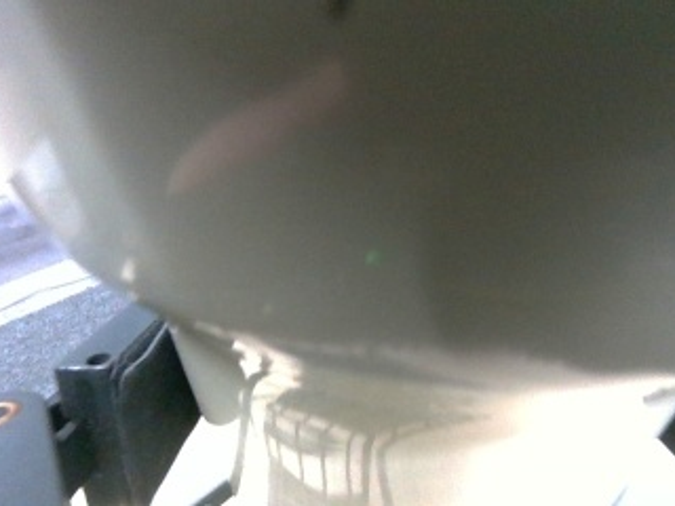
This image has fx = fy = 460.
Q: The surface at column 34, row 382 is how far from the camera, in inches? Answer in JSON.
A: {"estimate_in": 46.6}
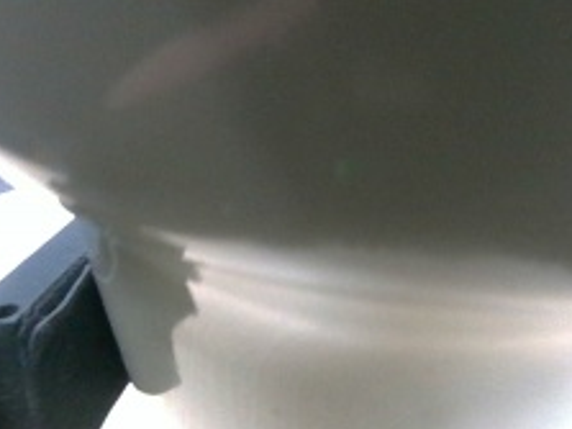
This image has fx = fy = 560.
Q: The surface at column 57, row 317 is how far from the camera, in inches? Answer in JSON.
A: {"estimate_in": 2.9}
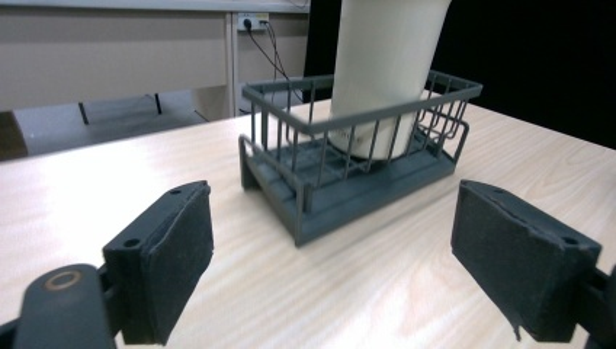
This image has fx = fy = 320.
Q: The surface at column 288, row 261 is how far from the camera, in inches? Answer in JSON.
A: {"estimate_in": 9.5}
